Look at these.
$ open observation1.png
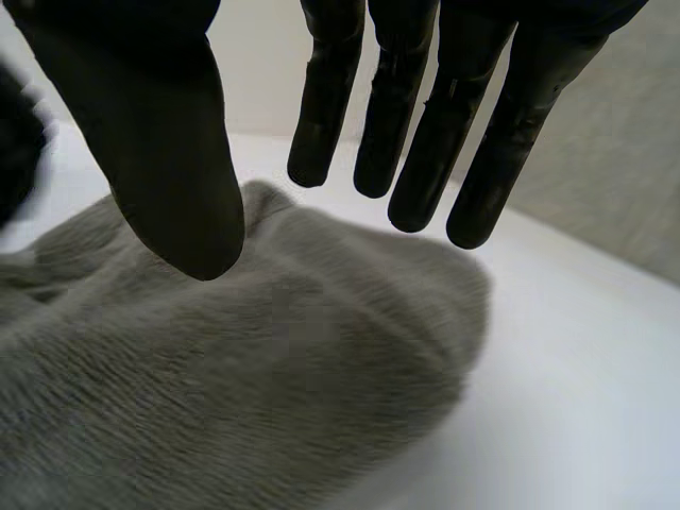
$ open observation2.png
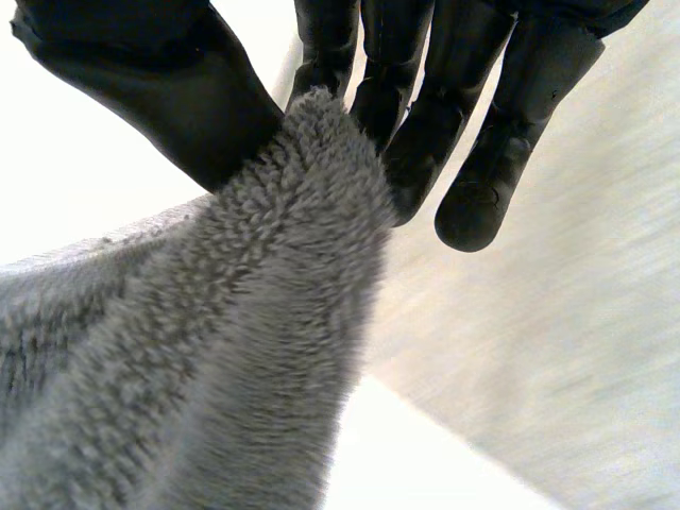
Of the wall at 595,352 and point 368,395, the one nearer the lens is the wall at 595,352.
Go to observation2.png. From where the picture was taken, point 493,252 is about 0.583m away.
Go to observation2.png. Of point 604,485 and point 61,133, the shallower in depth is point 604,485.
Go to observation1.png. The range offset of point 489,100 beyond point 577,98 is 0.106m.
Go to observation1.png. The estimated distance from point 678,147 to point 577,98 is 0.149m.
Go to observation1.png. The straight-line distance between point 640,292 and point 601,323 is 0.124m.
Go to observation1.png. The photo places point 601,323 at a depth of 0.428m.
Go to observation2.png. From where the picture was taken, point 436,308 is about 0.619m away.
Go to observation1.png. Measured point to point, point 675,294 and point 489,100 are 0.406m apart.
